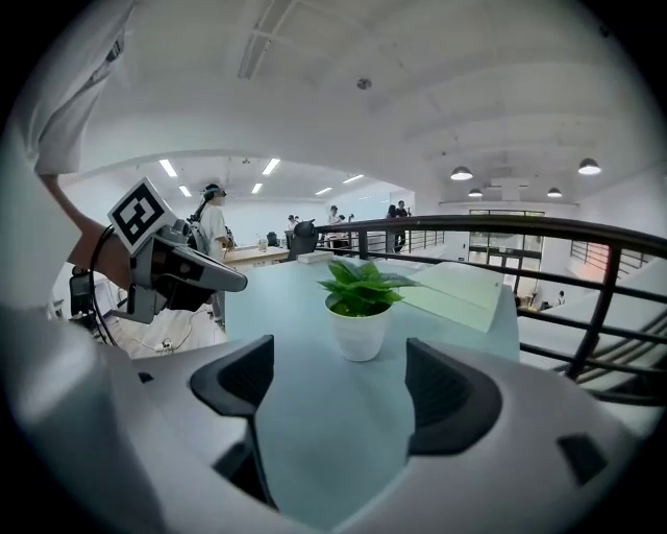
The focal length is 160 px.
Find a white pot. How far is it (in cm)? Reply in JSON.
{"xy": [360, 336], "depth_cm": 20.8}
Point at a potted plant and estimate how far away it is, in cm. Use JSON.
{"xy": [362, 297], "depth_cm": 21.0}
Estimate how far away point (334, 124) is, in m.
2.286
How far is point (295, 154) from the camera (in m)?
2.058
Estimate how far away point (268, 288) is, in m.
0.591
